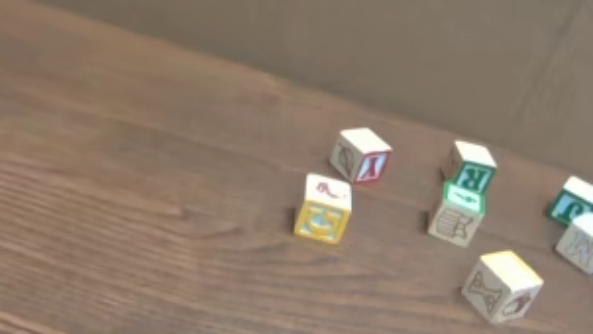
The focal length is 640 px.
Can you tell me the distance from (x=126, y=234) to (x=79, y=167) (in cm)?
7.0

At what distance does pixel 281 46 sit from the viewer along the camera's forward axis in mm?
625

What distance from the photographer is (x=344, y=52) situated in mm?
618

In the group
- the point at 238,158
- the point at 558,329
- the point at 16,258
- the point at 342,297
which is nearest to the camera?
the point at 16,258

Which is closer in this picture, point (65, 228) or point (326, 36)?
point (65, 228)

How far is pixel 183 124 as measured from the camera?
1.615ft

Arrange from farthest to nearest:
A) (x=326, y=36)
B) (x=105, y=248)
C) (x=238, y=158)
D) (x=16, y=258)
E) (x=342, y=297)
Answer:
(x=326, y=36)
(x=238, y=158)
(x=342, y=297)
(x=105, y=248)
(x=16, y=258)

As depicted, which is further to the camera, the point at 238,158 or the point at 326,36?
the point at 326,36

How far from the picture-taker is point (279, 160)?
49.0 cm

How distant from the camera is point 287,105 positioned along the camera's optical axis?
577mm

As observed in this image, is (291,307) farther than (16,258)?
Yes

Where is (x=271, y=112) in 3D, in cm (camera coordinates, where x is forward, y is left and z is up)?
(55.7, 2.2, 4.7)

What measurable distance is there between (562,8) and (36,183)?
0.455 m

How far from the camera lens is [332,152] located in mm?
504

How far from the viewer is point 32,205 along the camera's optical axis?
36.4 centimetres

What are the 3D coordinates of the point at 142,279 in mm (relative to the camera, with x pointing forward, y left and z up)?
(340, 83, -60)

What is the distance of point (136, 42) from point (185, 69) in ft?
0.206

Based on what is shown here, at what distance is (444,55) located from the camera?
0.602 m

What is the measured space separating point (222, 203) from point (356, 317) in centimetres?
11.6

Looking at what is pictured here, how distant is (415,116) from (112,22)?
0.322 m

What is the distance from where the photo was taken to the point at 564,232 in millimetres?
524

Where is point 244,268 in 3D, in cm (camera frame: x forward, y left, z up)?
(37.4, 3.1, -5.9)

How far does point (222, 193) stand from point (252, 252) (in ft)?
0.196
